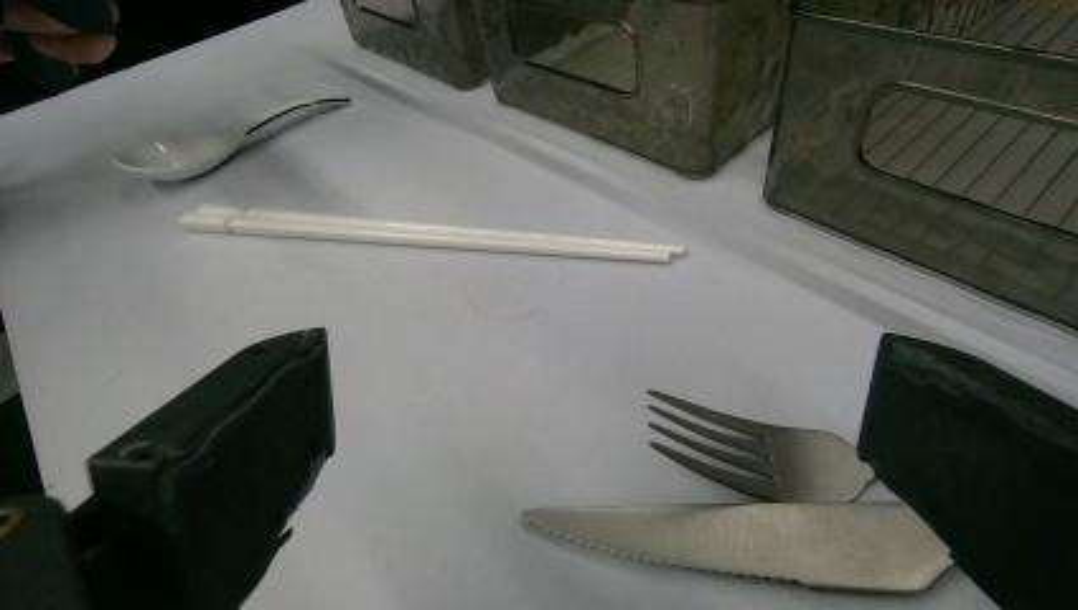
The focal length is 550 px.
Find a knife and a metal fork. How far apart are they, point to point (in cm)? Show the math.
Knife: pixel (847, 547), depth: about 13.5 cm
Metal fork: pixel (791, 463), depth: about 15.2 cm
Gap in the image plane: about 1.7 cm
Depth gap = 15.2 - 13.5 = 1.7 cm
Total distance = sqrt(gap in the image plane^2 + depth gap^2) = sqrt(1.7^2 + 1.7^2) = 2.4 cm
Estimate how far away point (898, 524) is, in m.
0.136
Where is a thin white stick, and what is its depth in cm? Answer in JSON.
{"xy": [207, 222], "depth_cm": 28.5}
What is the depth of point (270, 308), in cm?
23.5
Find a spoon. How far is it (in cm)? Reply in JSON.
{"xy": [166, 158], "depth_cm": 32.2}
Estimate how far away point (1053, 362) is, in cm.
16.1
